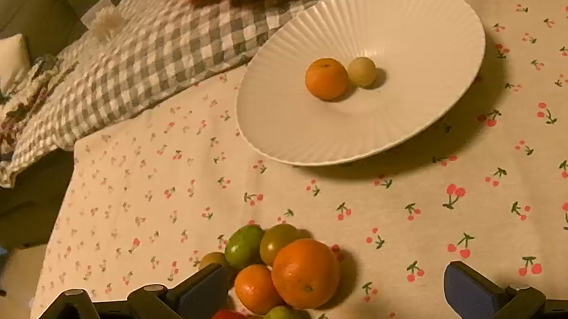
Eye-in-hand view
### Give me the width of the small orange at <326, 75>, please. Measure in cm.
About 3.6 centimeters across.

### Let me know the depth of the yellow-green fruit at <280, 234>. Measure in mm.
Its depth is about 239 millimeters.

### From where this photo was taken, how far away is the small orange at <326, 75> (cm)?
Looks like 29.2 centimeters.

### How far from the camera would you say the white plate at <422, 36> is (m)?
I'd say 0.291 meters.

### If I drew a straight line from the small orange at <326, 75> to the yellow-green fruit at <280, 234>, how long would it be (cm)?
Estimated: 13.6 centimeters.

